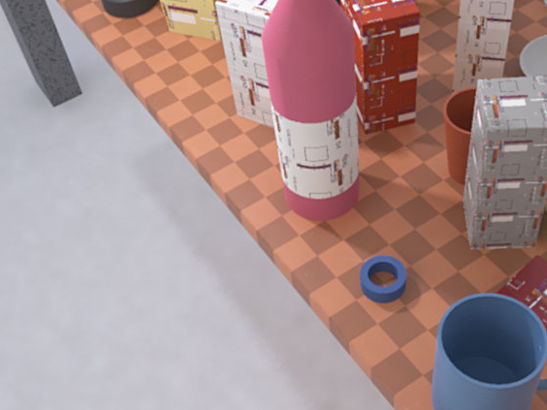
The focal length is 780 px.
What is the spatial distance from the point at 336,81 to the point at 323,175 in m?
0.126

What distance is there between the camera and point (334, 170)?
2.713 feet

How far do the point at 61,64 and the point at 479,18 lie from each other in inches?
60.98

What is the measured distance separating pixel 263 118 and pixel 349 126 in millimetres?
215

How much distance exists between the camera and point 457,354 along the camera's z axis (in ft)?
2.442

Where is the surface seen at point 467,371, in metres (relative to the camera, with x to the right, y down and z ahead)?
(0.187, 0.161, 0.746)

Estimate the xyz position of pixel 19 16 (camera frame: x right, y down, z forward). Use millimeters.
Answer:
(-657, -488, 2028)

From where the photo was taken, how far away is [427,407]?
731mm

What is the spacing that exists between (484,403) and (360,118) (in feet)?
1.428

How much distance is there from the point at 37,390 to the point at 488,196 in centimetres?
122.9

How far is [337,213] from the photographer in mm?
883

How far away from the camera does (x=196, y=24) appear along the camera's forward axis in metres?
1.113

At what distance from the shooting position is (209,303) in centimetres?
177.2

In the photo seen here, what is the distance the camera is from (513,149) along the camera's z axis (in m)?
0.720

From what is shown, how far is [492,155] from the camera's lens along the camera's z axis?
727 mm

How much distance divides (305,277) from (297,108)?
0.631 feet

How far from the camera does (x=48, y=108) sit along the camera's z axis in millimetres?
2268

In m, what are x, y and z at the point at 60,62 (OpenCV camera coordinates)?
(-0.594, -0.398, 2.180)
